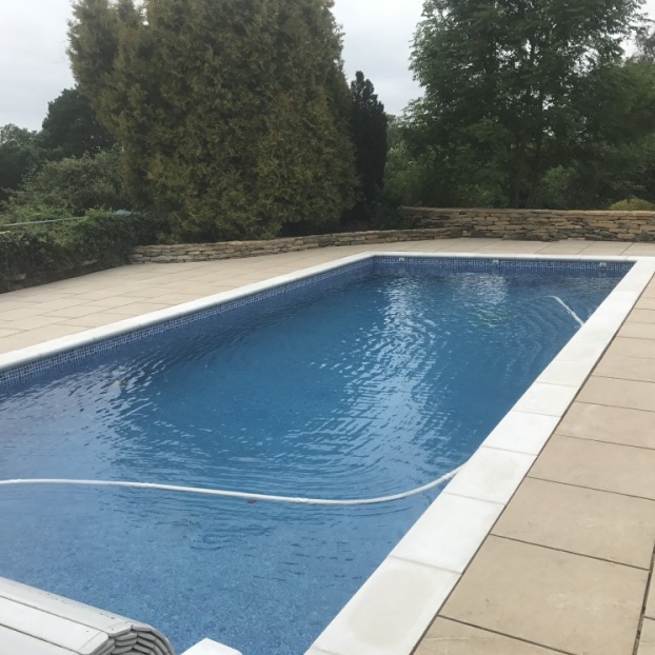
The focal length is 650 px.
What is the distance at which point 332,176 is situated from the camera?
11.9 metres

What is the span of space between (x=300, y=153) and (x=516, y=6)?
470 centimetres

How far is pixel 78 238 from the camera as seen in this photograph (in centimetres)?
999

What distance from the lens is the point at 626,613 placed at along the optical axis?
6.62ft

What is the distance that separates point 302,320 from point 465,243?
5.20 m

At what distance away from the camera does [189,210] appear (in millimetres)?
11030

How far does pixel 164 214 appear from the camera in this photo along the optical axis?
11.5 metres

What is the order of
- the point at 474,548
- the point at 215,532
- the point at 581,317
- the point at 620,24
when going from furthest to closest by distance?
the point at 620,24
the point at 581,317
the point at 215,532
the point at 474,548

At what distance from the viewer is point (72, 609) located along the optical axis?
141 cm

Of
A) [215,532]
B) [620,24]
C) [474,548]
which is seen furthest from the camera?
[620,24]

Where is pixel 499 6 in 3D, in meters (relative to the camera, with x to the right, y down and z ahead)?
(2.97, -5.53, 11.15)

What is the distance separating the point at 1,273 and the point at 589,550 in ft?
28.1

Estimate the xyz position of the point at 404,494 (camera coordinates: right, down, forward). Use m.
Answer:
(0.40, 0.85, 3.29)

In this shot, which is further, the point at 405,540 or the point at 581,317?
the point at 581,317

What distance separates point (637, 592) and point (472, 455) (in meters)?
1.43

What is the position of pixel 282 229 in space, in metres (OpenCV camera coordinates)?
(-0.86, -1.89, 12.42)

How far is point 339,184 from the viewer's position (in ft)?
40.0

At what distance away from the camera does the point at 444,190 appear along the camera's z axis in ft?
43.6

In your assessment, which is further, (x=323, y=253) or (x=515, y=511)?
(x=323, y=253)

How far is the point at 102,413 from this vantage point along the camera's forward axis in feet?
15.9

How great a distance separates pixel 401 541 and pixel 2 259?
8.04 metres

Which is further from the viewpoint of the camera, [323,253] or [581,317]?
[323,253]

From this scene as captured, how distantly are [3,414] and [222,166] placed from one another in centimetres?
718
